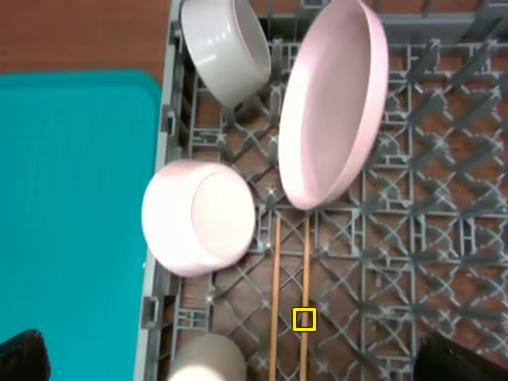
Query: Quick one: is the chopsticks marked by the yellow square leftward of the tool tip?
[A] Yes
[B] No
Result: B
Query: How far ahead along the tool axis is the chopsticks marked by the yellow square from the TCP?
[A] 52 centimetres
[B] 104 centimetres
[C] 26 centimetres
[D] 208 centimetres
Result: C
